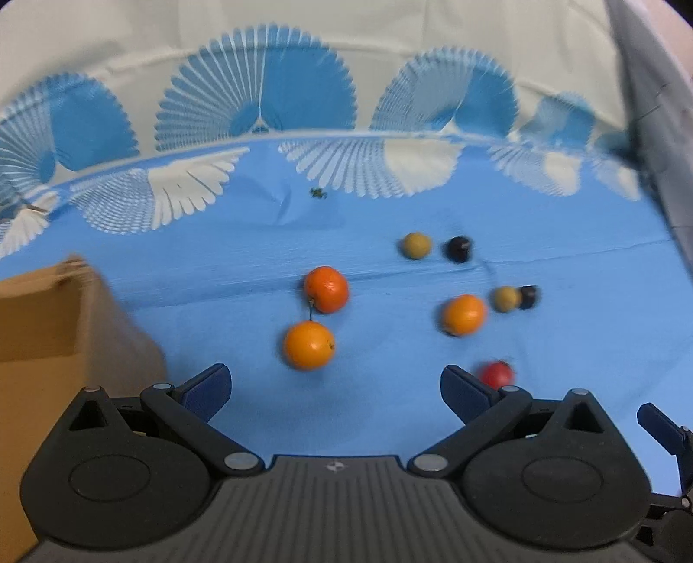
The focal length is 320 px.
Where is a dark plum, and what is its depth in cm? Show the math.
Position in the image: (459, 249)
Opposite edges: (458, 236), (458, 263)
Apparent size = 263 − 236 = 27 px
Actual size ≈ 2.7 cm
Distance from the camera = focal length × actual size / apparent size = 320 × 2.7 / 27 = 32.0 cm
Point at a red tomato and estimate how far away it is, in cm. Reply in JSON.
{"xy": [496, 375], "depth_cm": 23.6}
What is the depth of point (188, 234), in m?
0.309
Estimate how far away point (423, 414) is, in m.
0.236
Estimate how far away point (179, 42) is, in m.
0.261
